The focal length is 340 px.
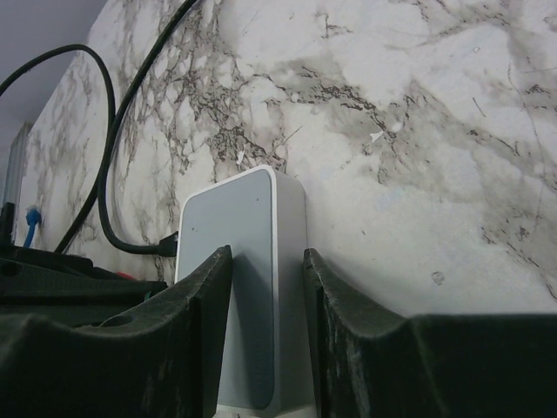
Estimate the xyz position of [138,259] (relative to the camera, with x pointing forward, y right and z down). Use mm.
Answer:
(250, -105, 35)

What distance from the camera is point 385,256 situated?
13.3cm

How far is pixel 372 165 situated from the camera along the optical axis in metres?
0.15

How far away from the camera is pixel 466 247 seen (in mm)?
116

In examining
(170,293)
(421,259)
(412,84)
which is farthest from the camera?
(412,84)

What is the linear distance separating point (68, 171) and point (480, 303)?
44.7 centimetres

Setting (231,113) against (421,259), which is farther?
(231,113)

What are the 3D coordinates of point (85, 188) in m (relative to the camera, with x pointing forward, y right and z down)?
(0.356, -0.206, -0.024)

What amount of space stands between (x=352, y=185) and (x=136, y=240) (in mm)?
183

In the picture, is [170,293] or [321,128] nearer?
[170,293]

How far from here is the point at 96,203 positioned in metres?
0.33

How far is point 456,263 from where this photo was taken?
0.382 feet

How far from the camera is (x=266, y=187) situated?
5.97 inches

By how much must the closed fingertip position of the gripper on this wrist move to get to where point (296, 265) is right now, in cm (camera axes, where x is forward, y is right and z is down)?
(-0.5, 1.2, 0.3)

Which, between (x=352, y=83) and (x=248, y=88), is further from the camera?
(x=248, y=88)

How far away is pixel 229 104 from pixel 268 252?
0.13 m

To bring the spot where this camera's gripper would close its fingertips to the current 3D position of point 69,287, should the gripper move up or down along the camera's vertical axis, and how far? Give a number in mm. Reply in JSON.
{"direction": "down", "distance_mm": 23}

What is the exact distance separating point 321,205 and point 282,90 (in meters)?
0.08

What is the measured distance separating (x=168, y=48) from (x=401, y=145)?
0.866ft

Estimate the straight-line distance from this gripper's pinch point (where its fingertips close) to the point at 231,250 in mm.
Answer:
17

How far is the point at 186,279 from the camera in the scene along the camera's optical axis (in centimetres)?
10.5

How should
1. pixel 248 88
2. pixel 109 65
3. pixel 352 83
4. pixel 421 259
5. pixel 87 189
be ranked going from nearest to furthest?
pixel 421 259 < pixel 352 83 < pixel 248 88 < pixel 87 189 < pixel 109 65

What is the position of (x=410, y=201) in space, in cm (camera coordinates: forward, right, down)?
(13.2, 5.0, -0.4)

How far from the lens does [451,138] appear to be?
0.13m

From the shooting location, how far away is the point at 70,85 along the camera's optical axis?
0.51 meters

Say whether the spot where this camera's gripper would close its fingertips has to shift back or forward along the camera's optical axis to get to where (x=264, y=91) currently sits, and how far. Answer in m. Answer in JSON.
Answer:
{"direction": "forward", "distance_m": 0.058}

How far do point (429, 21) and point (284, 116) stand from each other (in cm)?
8.2
